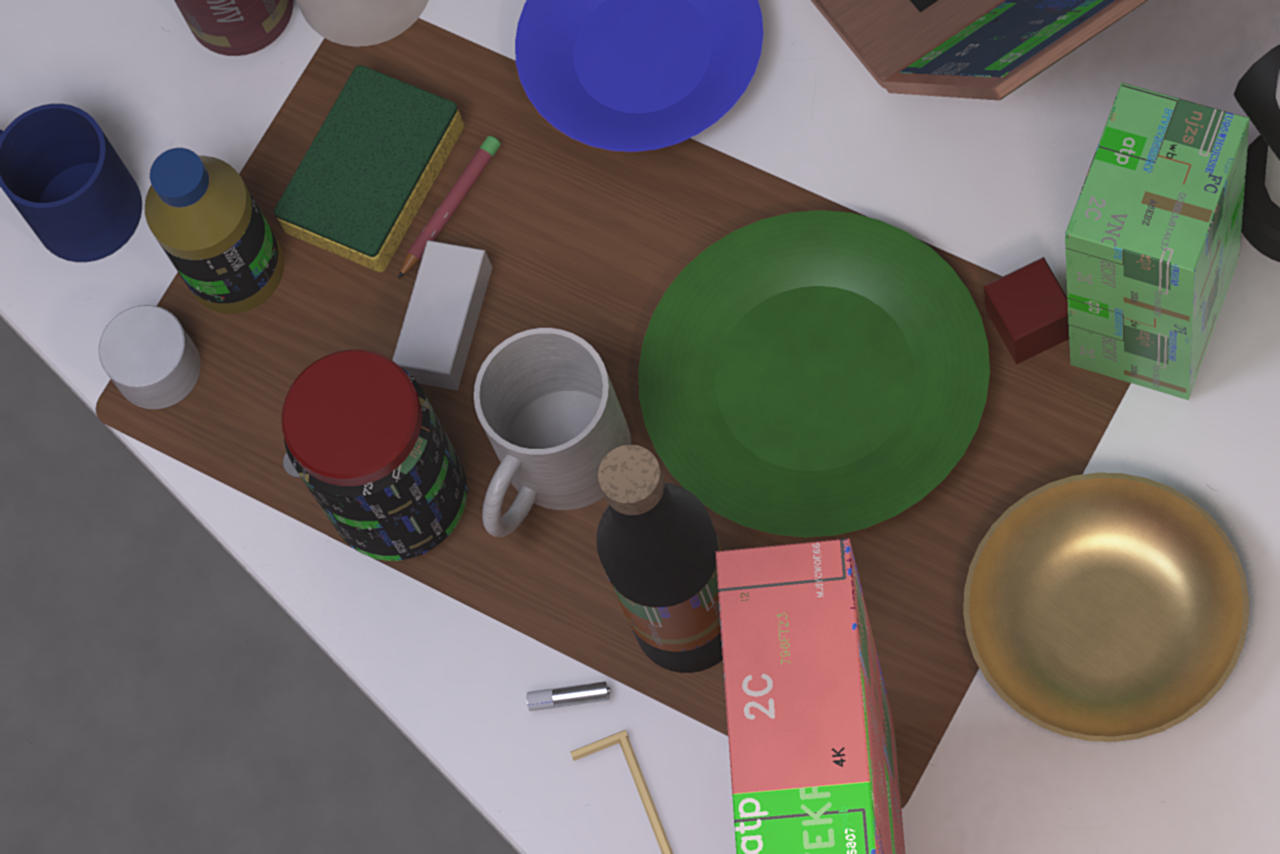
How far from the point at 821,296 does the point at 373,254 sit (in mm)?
256

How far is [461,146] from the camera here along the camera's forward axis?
1.921 meters

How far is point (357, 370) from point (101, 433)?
1183 mm

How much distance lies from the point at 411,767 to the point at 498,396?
3.180ft

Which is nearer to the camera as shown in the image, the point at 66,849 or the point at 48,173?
the point at 48,173

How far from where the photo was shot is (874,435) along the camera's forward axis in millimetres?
1816

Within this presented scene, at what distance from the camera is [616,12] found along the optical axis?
6.344ft

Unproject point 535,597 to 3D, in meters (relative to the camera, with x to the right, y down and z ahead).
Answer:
(-0.058, 0.094, 1.813)

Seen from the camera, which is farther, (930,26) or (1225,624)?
(930,26)

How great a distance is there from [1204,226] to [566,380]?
382mm

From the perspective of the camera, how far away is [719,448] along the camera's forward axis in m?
1.821

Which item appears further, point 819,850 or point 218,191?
point 218,191

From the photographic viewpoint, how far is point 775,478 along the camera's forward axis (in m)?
1.811

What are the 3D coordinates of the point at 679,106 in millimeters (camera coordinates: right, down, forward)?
(23, -185, 1903)

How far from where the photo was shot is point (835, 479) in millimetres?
1806

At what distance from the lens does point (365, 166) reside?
6.210ft

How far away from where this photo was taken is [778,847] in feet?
4.691

